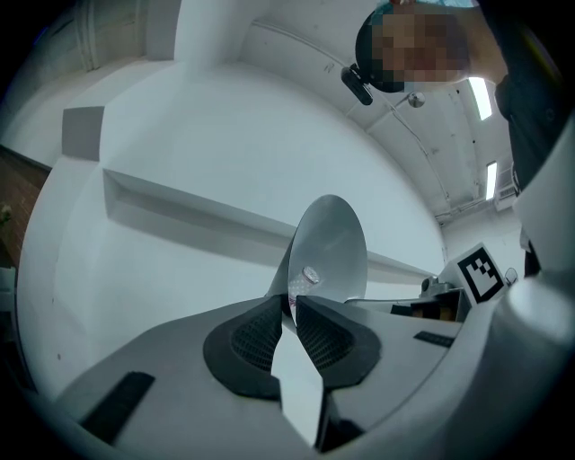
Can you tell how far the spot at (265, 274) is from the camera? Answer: 58.6 centimeters
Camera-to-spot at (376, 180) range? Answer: 103.5 centimeters
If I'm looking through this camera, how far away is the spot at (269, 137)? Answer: 60.4 centimeters
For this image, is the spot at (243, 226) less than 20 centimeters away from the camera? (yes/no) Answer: no
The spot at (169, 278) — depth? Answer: 41.0 centimeters
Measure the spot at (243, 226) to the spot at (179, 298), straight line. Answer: 40.4 centimeters
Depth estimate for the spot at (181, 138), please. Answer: 40.6 centimeters
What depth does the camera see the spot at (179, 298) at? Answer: 40.5 centimeters
